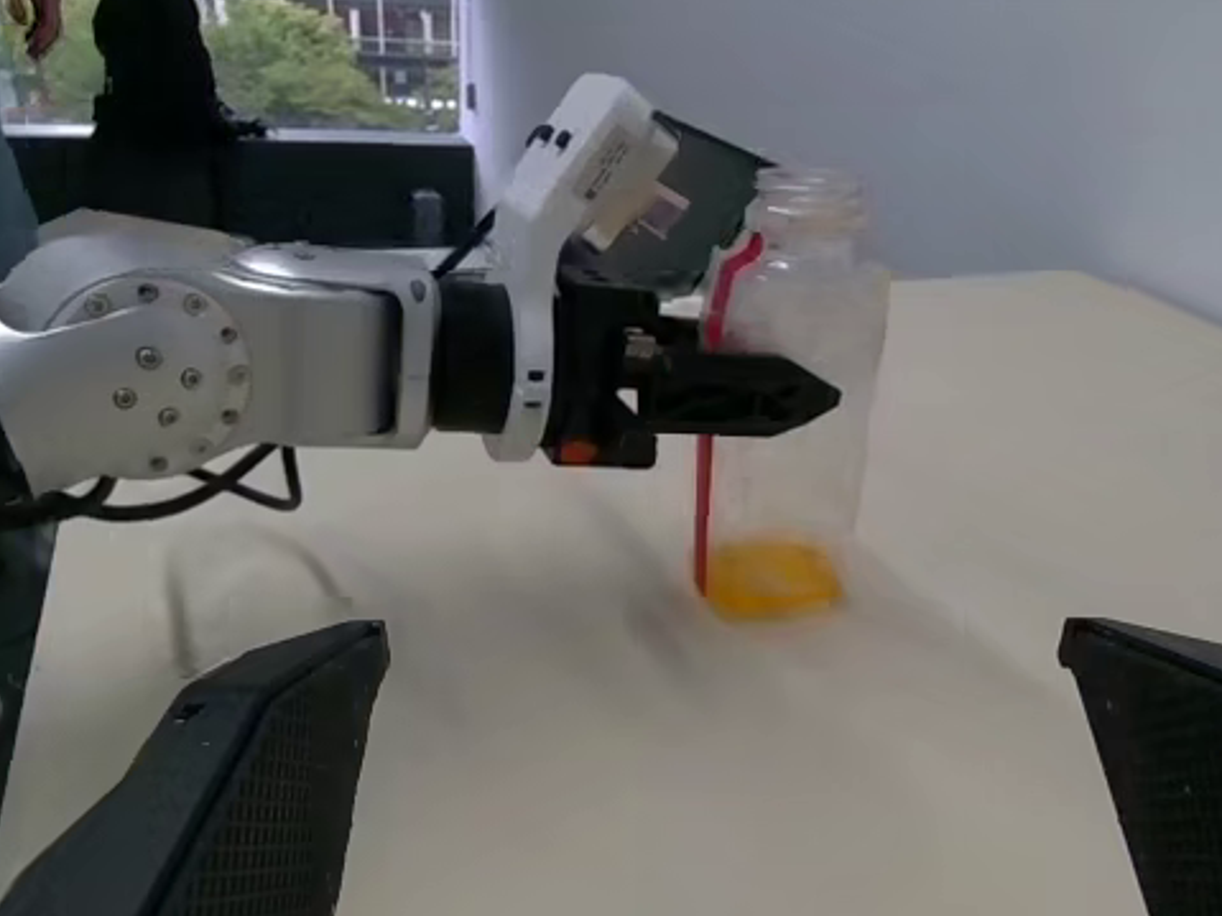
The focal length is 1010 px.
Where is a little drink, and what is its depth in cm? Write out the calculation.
Pixel: (771, 575)
Opposite edges: (774, 619), (808, 171)
Span in the image = sqrt((808 - 774)^2 + (619 - 171)^2) = 449 px
True span ≈ 16.9 cm
Distance from the camera = focal length * true span / span in the image = 1010 * 16.9 / 449 = 38.0 cm
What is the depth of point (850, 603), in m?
0.410
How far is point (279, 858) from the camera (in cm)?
7.4
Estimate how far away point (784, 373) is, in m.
0.351
